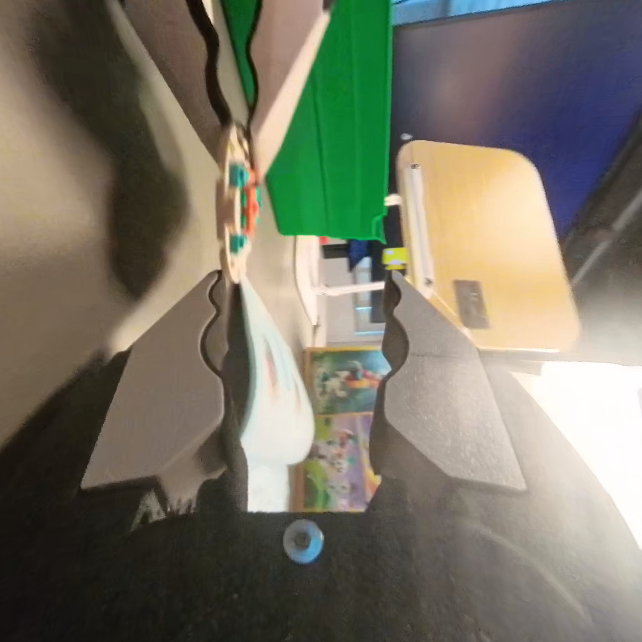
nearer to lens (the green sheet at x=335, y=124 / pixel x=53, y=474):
pixel x=53, y=474
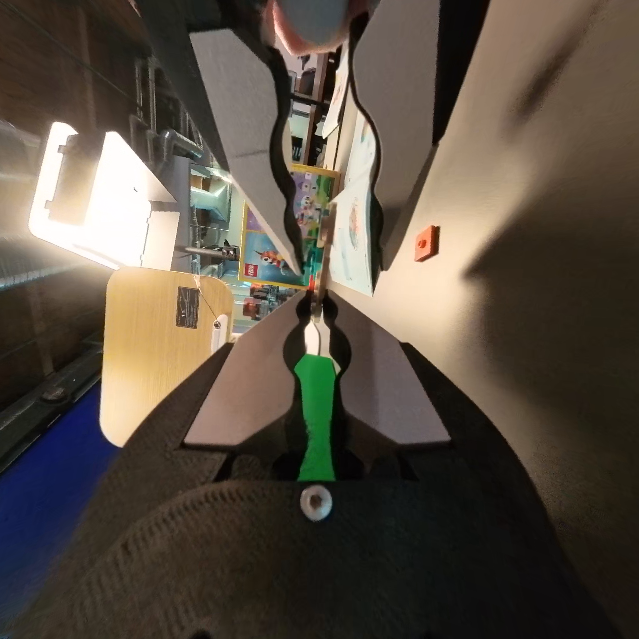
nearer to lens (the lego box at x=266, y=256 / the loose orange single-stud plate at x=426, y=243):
loose orange single-stud plate
